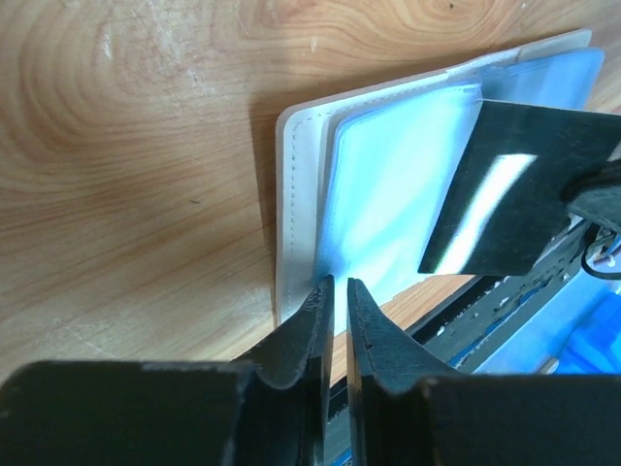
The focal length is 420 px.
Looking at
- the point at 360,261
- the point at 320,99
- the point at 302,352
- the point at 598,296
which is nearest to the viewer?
the point at 302,352

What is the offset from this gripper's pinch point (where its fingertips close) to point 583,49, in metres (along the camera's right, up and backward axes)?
(0.097, 0.092, -0.008)

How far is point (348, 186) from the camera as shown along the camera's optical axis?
12.1 cm

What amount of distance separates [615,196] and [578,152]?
2.0 cm

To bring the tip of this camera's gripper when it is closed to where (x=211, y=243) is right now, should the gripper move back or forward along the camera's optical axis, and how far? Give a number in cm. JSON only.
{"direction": "back", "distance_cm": 3.4}

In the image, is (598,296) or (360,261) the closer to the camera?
(360,261)

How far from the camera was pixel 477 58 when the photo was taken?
0.131 metres

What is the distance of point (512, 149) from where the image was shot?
0.143 m

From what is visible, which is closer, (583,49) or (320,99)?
(320,99)

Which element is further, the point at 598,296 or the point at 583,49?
the point at 598,296

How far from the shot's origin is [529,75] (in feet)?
0.474

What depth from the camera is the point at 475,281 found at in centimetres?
27.4

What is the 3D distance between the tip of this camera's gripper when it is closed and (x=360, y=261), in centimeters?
1.2

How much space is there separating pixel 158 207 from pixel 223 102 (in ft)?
0.093

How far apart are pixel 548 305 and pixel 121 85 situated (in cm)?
46.4

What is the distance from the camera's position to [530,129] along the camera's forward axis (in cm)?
13.8

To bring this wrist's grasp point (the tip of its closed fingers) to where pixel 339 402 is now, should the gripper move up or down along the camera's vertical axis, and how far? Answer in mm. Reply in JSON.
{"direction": "down", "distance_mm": 76}

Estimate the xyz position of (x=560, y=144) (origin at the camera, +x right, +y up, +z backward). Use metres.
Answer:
(0.088, 0.031, -0.141)

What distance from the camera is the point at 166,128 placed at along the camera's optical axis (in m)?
0.091

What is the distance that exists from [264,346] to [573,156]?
0.129 m

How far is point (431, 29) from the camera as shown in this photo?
0.120 metres

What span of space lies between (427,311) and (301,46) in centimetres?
17.2

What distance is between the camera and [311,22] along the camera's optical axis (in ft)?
0.321

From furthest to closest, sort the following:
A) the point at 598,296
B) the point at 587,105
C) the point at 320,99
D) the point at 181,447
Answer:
the point at 598,296, the point at 587,105, the point at 320,99, the point at 181,447

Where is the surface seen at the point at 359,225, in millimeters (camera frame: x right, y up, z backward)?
(16, 2, -136)

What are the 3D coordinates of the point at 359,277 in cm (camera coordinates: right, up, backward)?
(1.9, -1.7, -15.7)
